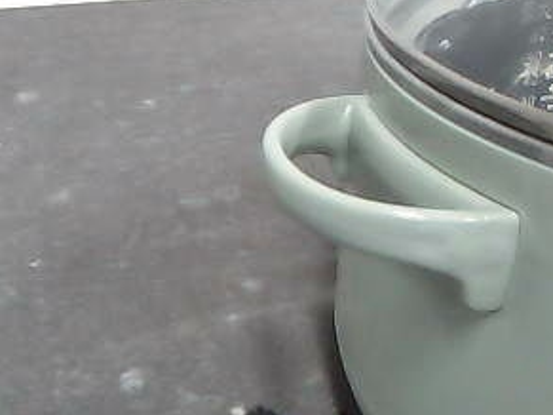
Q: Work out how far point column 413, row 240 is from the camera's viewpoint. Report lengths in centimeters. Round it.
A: 18 cm
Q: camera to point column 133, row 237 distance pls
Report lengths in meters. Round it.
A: 0.40 m
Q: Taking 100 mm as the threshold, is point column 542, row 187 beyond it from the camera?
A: Yes
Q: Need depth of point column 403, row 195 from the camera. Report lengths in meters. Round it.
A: 0.20 m
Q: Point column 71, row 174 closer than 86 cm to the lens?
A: Yes
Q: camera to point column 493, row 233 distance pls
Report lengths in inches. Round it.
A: 7 in
